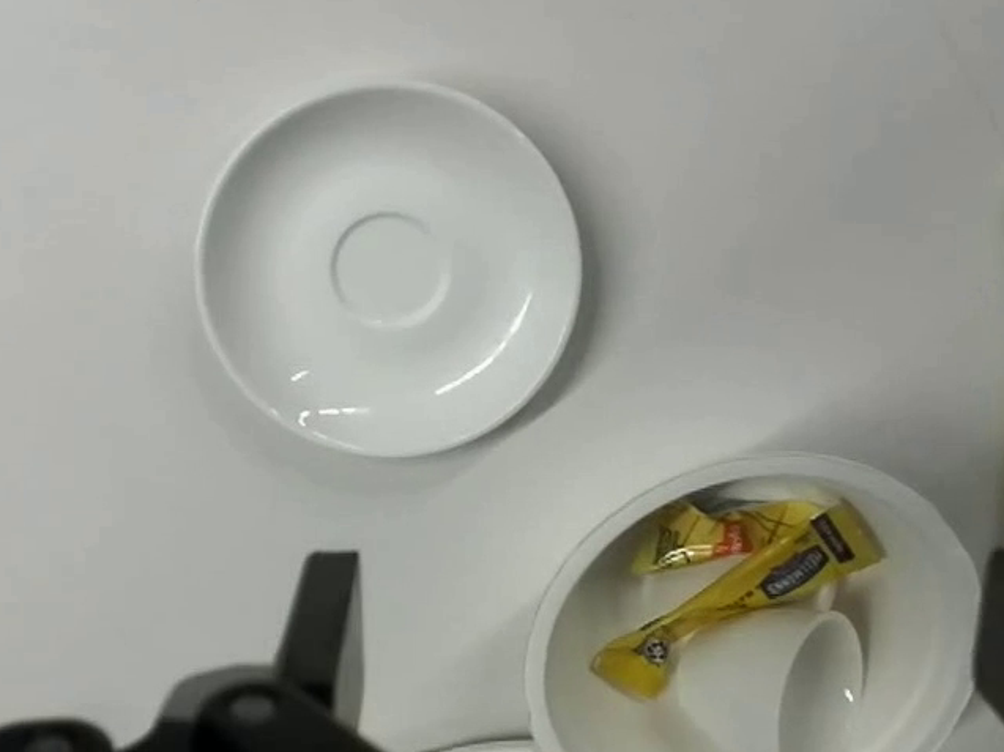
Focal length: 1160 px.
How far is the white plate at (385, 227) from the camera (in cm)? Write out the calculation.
Physical size ≈ 12.1 cm
Edges: (197, 271), (580, 271)
Apparent size = 580 − 197 = 383 px
Distance from the camera = focal length × physical size / apparent size = 1160 × 12.1 / 383 = 36.6 cm
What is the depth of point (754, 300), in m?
0.390
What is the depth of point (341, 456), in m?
0.404
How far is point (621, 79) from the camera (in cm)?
35.8
